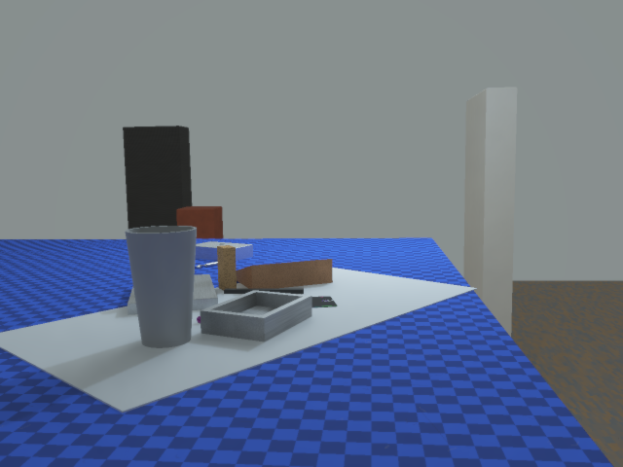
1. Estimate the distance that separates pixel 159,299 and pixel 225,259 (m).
0.247
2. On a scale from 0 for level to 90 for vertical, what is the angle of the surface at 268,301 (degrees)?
89
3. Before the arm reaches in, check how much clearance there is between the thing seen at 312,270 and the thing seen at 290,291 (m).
0.010
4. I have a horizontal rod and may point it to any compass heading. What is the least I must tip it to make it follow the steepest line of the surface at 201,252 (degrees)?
89
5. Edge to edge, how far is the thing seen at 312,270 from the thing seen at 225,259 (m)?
0.017
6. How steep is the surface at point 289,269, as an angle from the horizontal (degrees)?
90
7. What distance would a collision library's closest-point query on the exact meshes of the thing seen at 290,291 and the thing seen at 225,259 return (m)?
0.007
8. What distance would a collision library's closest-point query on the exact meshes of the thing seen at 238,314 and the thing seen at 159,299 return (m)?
0.012
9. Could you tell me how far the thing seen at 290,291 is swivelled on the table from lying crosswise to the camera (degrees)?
4
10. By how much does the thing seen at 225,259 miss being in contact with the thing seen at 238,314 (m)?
0.114
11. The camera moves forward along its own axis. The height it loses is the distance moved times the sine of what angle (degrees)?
7
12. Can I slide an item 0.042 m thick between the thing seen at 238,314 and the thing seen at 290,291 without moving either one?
Yes
